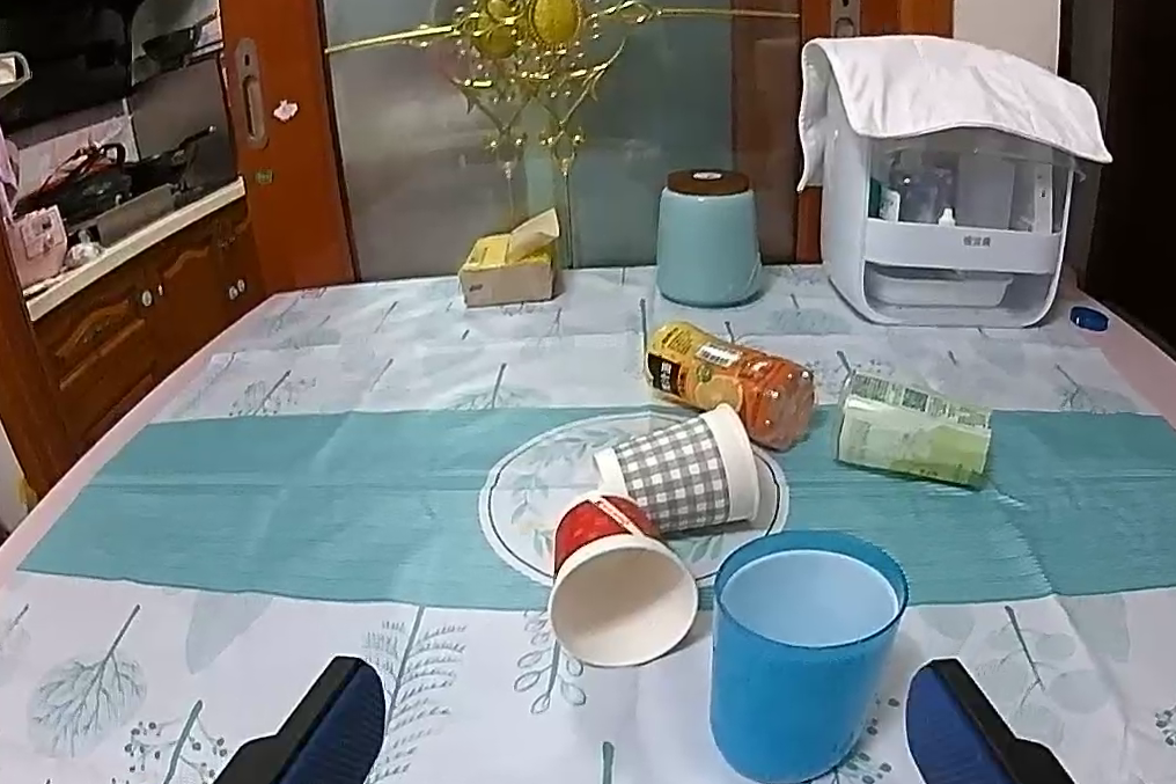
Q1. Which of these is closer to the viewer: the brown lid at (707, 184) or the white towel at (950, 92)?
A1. the white towel

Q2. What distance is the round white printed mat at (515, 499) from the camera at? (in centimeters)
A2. around 47.5 centimeters

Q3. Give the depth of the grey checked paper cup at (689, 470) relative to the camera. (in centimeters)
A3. around 40.3 centimeters

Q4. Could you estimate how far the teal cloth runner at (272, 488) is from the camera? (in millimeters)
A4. around 494 millimeters

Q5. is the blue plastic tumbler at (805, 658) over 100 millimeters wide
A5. nope

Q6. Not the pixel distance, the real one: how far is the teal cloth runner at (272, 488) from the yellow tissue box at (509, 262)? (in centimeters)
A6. around 39.0 centimeters

